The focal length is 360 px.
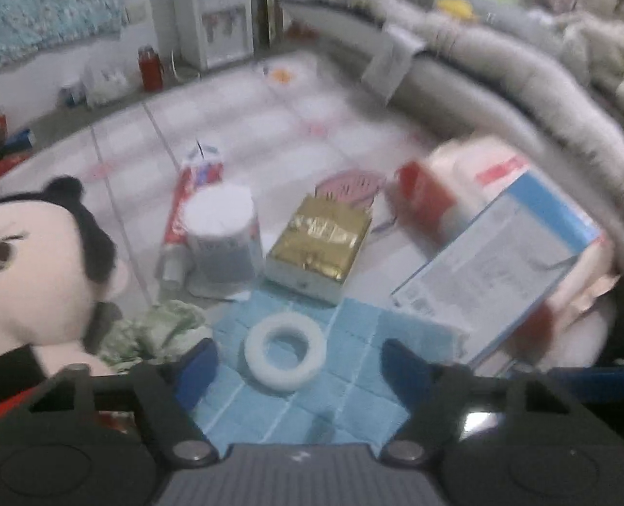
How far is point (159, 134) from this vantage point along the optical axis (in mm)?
359

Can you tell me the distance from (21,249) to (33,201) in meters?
0.043

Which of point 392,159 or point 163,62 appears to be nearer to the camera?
point 392,159

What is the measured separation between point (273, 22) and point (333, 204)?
1535mm

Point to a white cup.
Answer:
(224, 240)

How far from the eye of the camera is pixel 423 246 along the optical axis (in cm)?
27.7

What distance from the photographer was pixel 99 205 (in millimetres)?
298

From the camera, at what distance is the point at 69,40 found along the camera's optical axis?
1071 millimetres

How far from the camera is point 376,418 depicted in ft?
0.637

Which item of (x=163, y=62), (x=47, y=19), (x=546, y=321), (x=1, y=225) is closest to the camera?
(x=1, y=225)

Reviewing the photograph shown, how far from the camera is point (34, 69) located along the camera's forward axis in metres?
1.051

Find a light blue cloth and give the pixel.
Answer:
(321, 366)

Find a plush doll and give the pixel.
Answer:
(20, 265)

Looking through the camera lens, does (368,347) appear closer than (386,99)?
Yes

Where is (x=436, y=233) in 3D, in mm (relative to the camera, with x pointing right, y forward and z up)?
(98, 276, 16)

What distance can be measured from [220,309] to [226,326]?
0.014 metres

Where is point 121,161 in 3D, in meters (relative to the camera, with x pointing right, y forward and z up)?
(-0.198, 0.335, 0.097)

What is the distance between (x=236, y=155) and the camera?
0.335 m

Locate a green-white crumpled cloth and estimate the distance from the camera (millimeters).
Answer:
(161, 332), 199 millimeters

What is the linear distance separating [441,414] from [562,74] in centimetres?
34.9

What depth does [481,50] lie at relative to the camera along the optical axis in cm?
29.4

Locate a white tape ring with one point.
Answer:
[284, 352]
